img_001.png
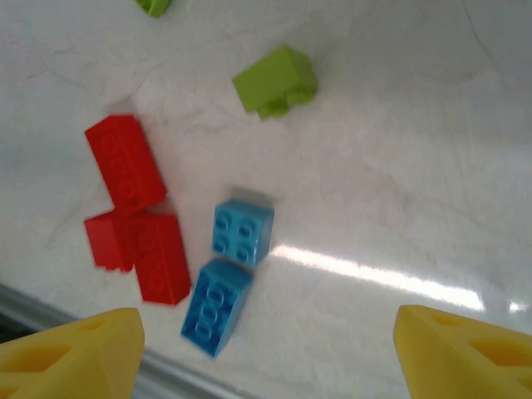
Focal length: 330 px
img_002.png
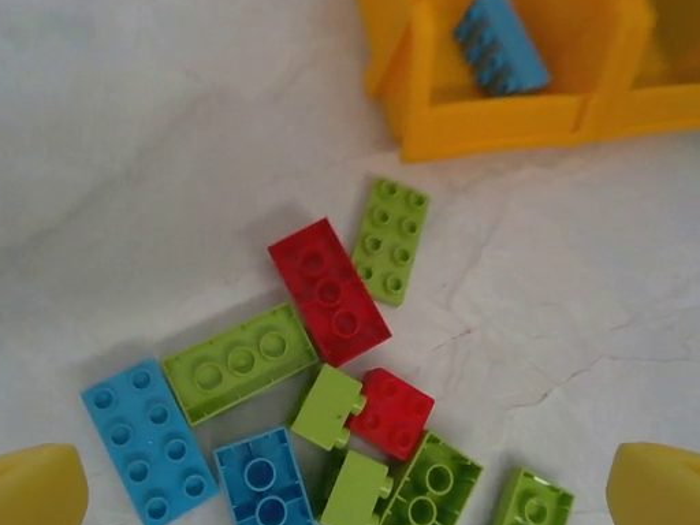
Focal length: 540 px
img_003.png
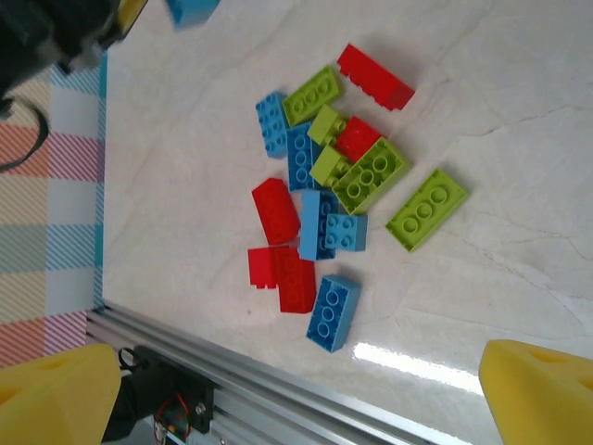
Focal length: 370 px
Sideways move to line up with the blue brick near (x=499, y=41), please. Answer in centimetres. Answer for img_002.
8.9 to the right
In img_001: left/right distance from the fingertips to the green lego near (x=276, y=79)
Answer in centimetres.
0.5 to the right
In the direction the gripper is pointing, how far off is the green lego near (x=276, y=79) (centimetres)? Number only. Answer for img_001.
9.3
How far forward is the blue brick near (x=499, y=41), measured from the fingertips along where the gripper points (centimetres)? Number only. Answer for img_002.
25.9
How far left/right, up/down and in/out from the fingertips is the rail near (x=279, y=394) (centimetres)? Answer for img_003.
1.7 to the left / 27.4 down / 20.8 forward
